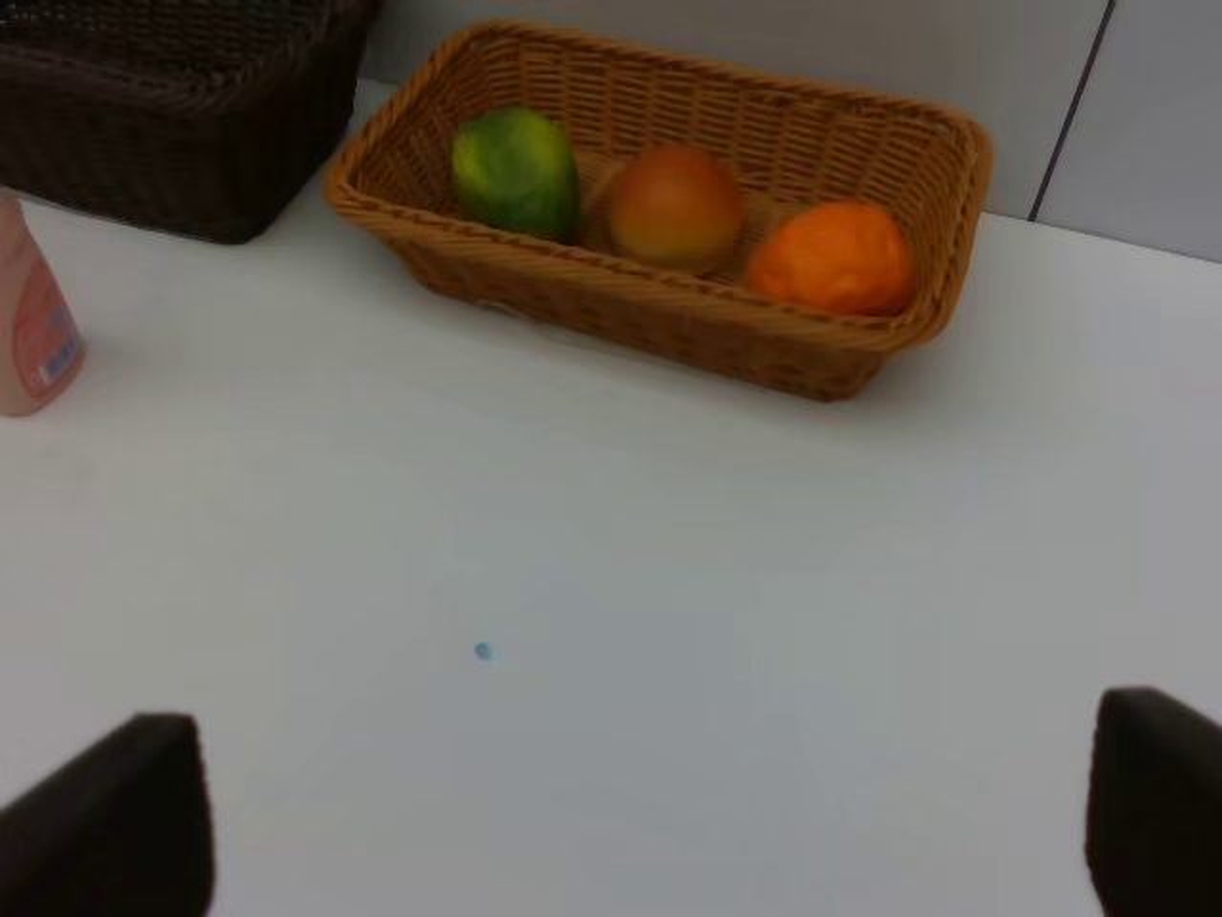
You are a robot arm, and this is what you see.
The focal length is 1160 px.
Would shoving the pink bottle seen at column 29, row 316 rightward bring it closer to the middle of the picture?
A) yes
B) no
A
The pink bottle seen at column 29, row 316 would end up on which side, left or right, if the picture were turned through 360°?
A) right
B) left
B
